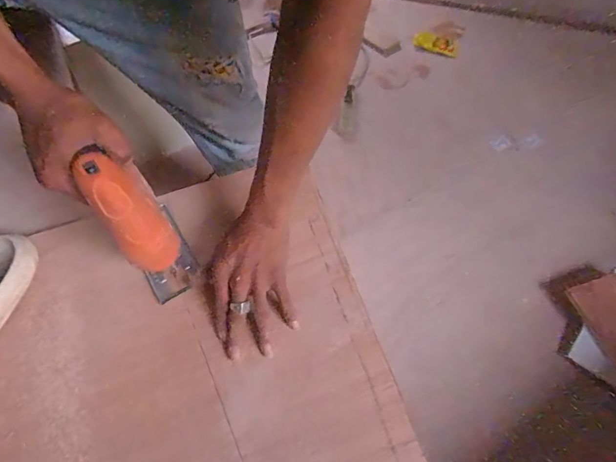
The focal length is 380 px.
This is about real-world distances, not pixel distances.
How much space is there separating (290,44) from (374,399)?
0.355 m

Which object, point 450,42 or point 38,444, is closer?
point 38,444

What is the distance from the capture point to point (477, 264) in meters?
1.062

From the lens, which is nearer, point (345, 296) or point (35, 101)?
point (35, 101)

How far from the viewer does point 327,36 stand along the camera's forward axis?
28.9 cm

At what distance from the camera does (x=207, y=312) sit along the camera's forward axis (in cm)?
46.0

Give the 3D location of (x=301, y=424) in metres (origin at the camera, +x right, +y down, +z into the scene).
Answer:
(-0.007, 0.203, 0.406)

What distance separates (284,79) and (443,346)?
0.920 metres

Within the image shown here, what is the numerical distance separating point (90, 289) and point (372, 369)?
1.191 feet

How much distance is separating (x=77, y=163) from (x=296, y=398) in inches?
12.56

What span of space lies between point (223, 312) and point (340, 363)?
0.475ft

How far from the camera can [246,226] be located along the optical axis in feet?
1.421

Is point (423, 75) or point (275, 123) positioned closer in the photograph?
point (275, 123)

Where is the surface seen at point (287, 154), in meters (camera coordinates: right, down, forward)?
(-0.020, -0.073, 0.367)

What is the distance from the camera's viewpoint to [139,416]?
0.409m

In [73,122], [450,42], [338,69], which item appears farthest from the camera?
[450,42]

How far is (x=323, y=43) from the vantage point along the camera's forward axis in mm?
294

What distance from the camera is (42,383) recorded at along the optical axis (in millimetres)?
425

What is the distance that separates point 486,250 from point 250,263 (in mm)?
840

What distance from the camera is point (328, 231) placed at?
1.693 ft

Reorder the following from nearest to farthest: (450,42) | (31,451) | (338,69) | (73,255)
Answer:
(338,69) < (31,451) < (73,255) < (450,42)

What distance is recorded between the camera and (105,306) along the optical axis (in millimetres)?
473

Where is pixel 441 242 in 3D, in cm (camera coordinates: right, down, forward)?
(39.3, 3.5, 114.7)
